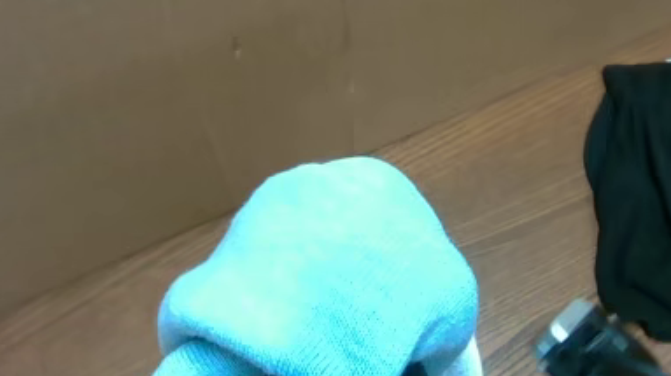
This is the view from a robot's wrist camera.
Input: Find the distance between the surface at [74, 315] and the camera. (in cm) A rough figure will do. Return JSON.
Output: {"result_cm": 59}
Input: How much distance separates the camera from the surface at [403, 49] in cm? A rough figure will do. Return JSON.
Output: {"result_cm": 55}
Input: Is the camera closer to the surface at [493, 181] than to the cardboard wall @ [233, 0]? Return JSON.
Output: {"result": false}
